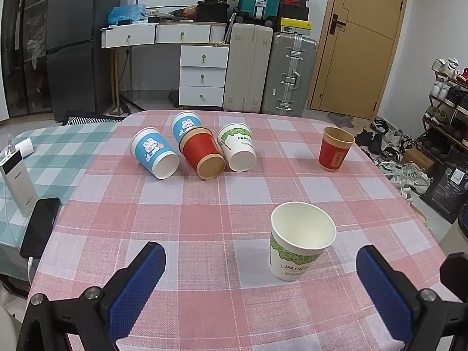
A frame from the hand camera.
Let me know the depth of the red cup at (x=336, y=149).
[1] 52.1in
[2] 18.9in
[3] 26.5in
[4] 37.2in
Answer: 2
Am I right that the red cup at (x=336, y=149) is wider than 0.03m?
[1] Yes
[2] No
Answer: 1
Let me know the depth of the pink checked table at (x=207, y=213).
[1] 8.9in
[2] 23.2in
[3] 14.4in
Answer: 3
